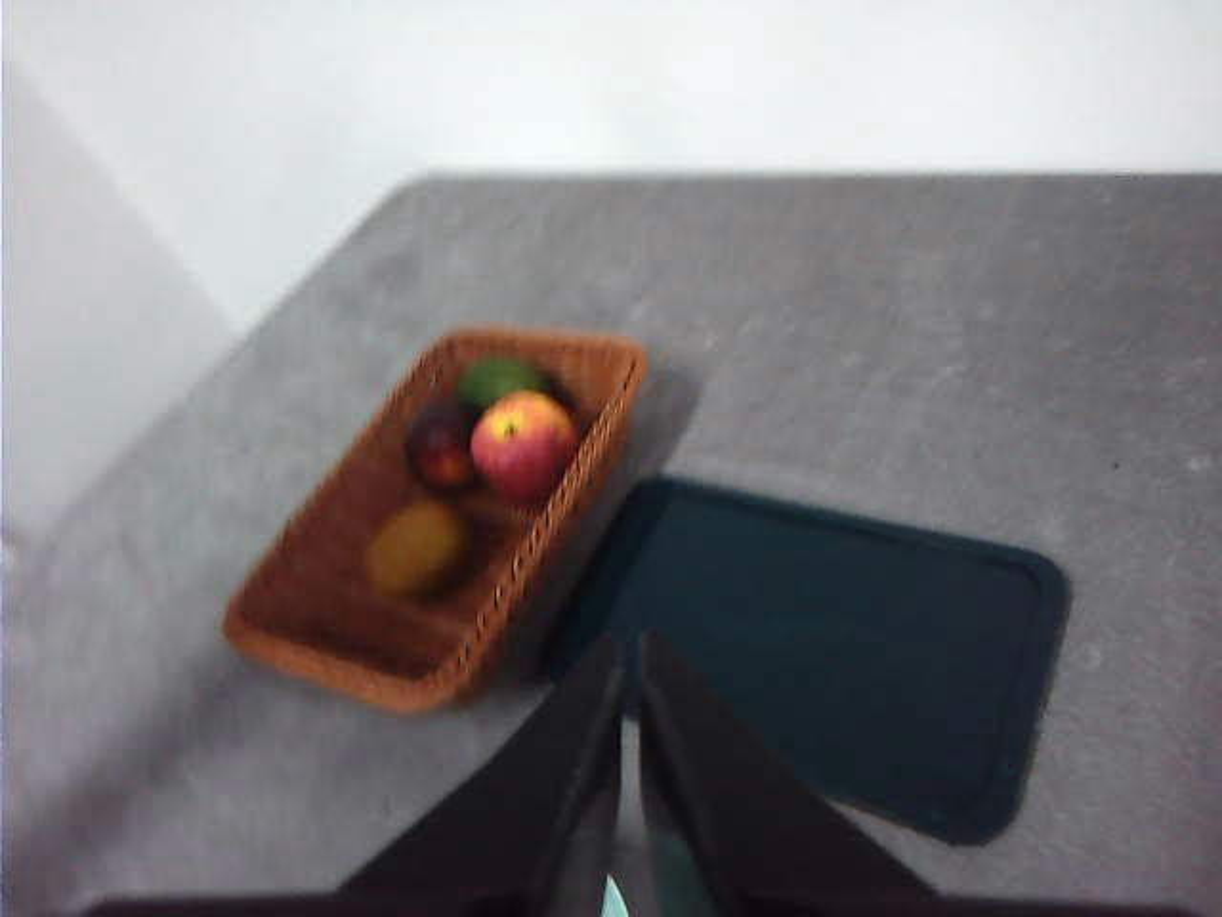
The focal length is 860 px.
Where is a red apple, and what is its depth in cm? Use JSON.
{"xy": [520, 440], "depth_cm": 55.0}
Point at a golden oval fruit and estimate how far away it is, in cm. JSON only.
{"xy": [415, 549], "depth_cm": 55.8}
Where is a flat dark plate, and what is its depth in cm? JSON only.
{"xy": [821, 648], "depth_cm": 47.2}
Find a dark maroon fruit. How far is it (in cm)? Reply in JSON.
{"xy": [440, 447], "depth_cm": 59.0}
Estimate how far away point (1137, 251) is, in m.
0.598
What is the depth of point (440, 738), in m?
0.510
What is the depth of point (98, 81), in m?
1.165
